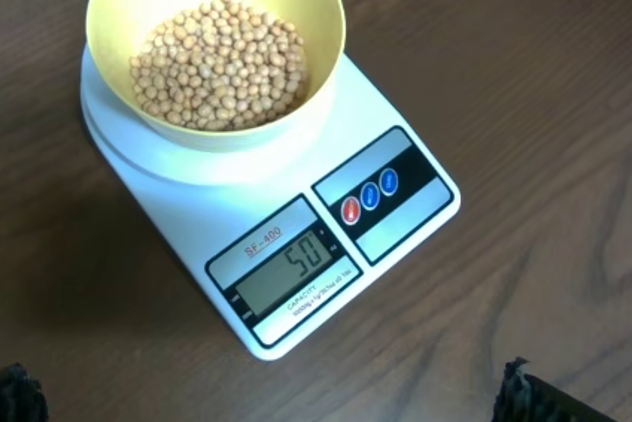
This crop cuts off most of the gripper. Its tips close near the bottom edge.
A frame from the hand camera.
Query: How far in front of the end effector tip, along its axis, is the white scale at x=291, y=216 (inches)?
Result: 7 inches
